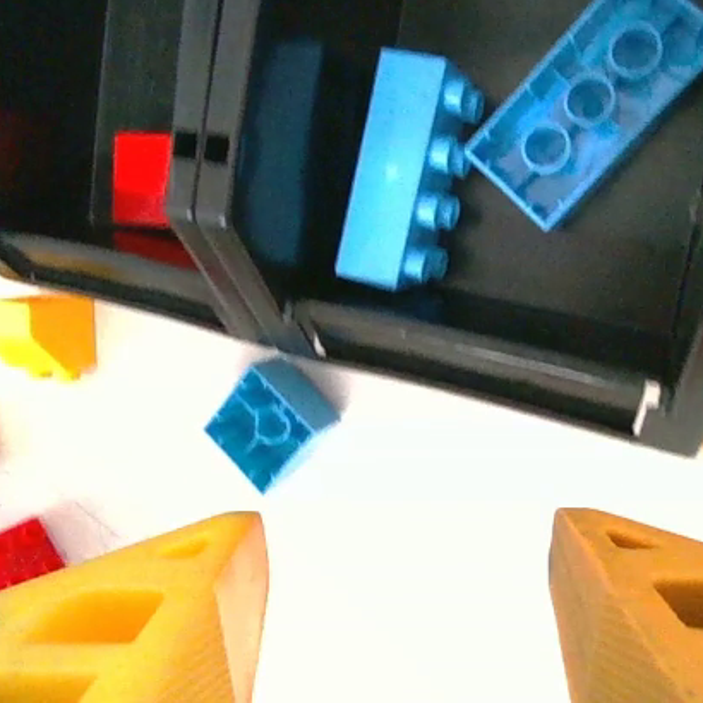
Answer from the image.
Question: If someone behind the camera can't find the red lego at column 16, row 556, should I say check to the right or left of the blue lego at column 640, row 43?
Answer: Left.

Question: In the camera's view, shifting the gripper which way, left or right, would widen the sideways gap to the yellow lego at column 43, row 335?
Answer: Right.

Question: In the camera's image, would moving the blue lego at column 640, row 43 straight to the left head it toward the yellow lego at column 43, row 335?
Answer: Yes.

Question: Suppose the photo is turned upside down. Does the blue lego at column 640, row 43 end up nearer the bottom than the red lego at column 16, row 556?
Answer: Yes.

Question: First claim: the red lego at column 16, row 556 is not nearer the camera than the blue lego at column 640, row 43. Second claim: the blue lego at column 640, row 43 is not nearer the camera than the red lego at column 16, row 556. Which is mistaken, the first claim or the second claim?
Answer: The second claim.

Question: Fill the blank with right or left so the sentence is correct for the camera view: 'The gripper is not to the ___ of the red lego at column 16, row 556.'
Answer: Left.

